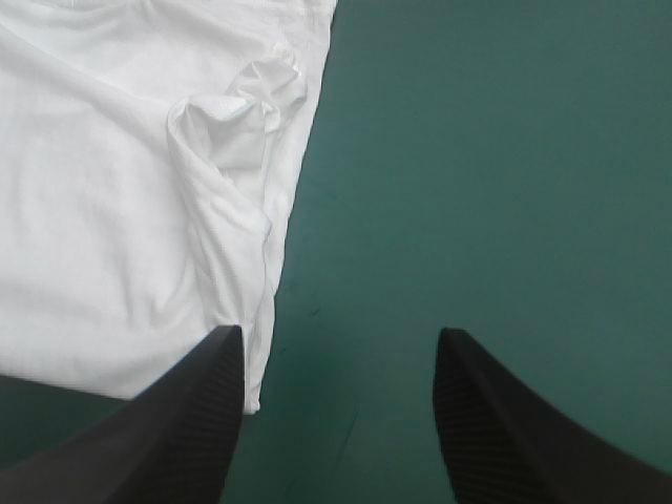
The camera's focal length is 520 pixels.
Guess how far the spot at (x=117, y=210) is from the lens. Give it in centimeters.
33.6
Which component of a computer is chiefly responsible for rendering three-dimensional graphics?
The graphics processing unit (GPU).
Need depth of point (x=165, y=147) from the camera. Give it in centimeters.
34.8
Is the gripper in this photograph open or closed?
The gripper is open, with a clear gap between its two fingers.
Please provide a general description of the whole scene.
A piece of white fabric lies on a plain dark green surface, extending beyond the left and top of the view, with a loose fold near its right edge. Two dark, blurred gripper fingers enter from the bottom of the image. The right side of the surface is bare.
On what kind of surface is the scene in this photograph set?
A plain dark green surface.
